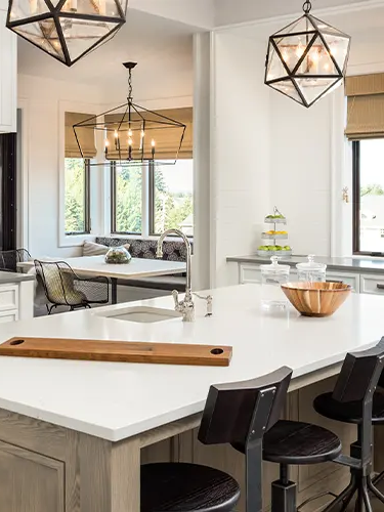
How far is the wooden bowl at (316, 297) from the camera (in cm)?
330.7
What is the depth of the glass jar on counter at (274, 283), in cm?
372.7
